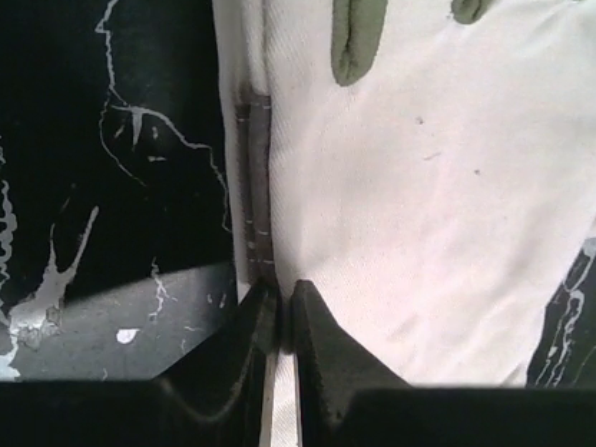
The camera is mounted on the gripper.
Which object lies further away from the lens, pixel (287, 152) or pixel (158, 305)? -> pixel (158, 305)
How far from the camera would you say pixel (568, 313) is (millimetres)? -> 306 millimetres
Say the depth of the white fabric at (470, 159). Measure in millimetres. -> 161 millimetres
